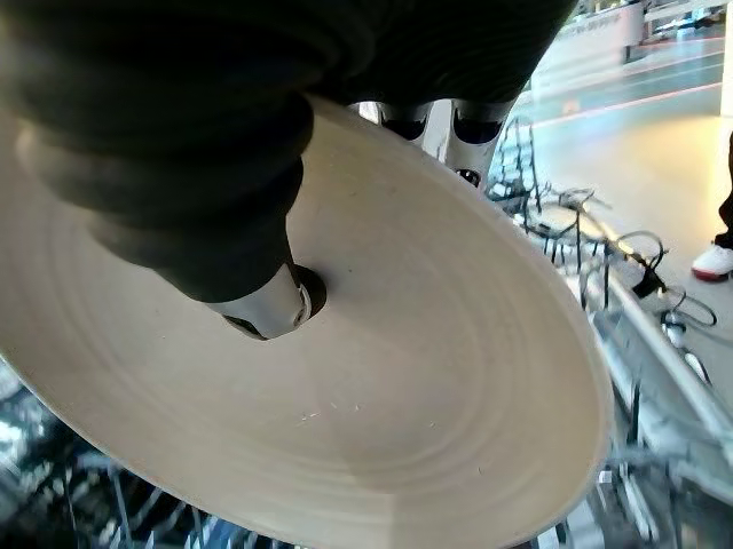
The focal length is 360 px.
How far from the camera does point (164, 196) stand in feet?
0.182

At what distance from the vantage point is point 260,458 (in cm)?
19.5

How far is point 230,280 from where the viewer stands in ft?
0.248

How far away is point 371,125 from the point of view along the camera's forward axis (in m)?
0.070

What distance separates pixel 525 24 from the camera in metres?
0.076

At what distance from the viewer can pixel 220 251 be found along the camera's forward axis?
0.218 ft

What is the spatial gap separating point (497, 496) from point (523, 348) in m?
0.068

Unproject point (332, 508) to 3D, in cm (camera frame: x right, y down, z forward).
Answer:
(-0.8, 11.1, 18.6)

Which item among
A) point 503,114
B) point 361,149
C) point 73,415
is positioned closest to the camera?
point 361,149

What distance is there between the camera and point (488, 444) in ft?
0.450

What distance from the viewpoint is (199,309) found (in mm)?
156

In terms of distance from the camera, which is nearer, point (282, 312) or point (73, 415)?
point (282, 312)

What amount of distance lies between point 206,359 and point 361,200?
118 millimetres

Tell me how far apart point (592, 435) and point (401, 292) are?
0.226 feet

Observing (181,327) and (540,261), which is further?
(181,327)

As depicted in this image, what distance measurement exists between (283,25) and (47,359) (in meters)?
0.174

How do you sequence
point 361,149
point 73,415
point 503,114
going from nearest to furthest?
point 361,149 < point 503,114 < point 73,415

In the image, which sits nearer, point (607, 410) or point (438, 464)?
point (607, 410)

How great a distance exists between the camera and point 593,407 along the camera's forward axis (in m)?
0.099

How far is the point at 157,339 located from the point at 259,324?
9.6 centimetres

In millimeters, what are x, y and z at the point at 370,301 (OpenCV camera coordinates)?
(8, 3, 129)

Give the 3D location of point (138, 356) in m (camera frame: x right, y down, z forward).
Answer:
(-0.099, 0.030, 0.171)

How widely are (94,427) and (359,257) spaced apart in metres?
0.158
